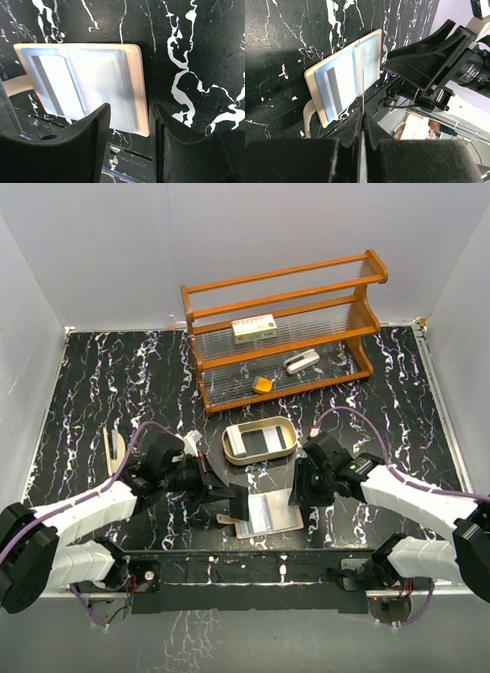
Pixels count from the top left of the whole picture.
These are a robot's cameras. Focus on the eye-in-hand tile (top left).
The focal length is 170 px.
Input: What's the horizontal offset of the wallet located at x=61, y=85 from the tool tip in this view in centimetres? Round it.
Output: left 8 centimeters
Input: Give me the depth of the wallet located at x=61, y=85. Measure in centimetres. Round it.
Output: 20 centimeters
